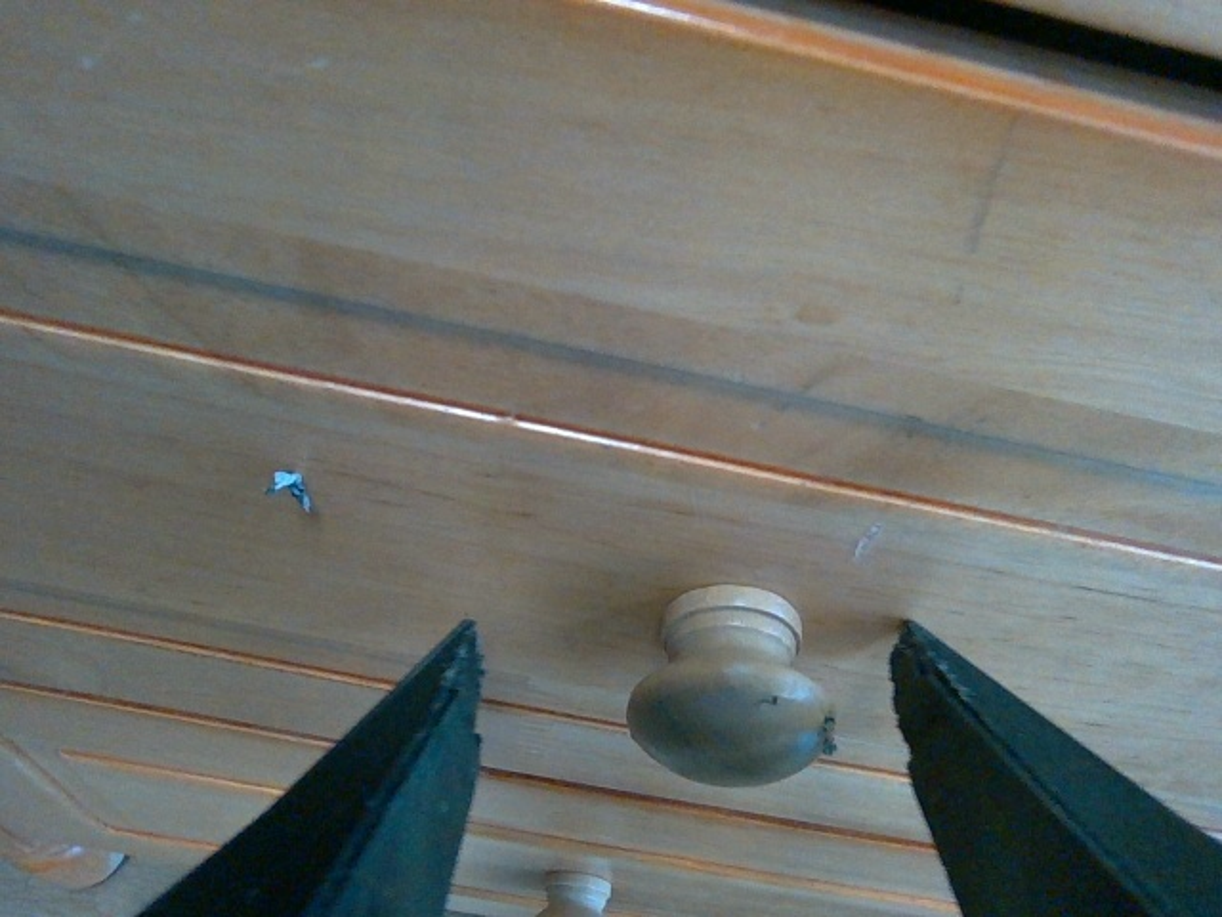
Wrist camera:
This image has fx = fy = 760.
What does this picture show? It shows a close view of wooden drawer fronts with a round knob between two dark gripper fingers.
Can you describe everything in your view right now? I see the front of a light brown wooden piece of furniture with drawers and round wooden knobs. One knob sits between my two dark gripper fingers, and part of another shows at the bottom edge. The wood has some scuffs and a small pale blue mark to the left.
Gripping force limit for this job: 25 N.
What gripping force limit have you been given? My gripping force limit is 25 N.
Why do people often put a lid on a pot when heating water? A lid keeps the heat in, so the water boils sooner.
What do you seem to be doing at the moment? I seem to be reaching for a drawer knob, probably to open or close the drawer.
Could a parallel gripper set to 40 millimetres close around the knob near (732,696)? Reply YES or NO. YES
